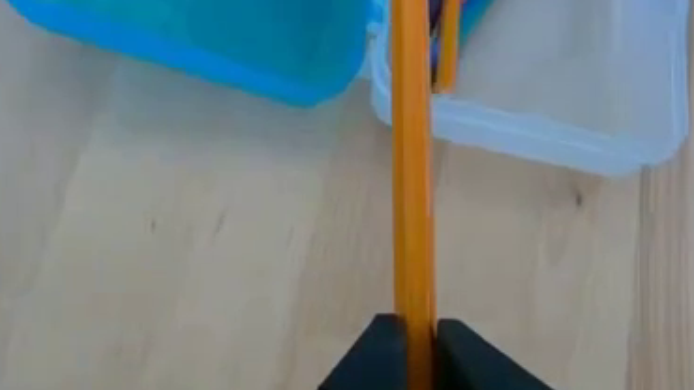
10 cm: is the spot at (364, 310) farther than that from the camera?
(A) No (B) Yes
B
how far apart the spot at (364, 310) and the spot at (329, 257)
2.5 cm.
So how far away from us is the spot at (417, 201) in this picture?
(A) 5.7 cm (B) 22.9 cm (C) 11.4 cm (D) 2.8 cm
C
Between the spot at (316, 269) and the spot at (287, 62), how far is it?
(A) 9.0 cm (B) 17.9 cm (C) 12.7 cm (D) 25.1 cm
A
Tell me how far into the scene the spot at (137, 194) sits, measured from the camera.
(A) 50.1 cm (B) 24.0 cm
B
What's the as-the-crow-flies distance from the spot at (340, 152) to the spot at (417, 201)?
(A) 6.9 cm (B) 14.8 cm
B
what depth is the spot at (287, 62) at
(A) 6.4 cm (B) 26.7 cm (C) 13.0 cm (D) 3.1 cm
B
